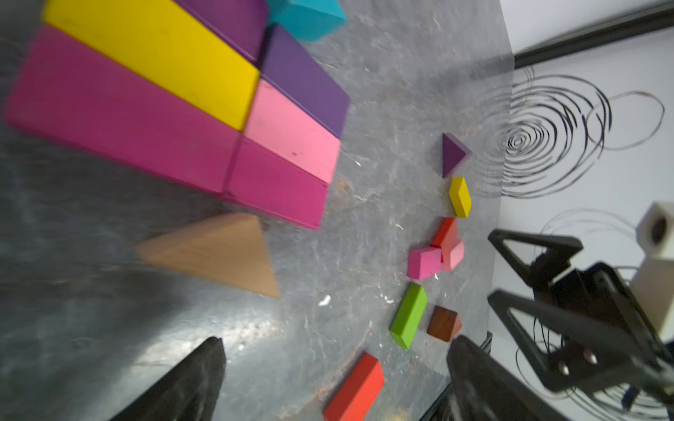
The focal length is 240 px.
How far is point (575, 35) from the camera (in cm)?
59.0
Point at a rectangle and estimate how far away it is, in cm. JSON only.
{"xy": [78, 100], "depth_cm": 7.2}
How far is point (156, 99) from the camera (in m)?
0.085
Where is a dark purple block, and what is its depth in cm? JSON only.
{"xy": [289, 67], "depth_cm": 12.4}
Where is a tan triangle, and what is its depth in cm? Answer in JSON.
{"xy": [216, 249], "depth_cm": 9.0}
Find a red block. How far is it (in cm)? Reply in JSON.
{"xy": [352, 402], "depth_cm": 18.6}
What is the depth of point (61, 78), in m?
0.069
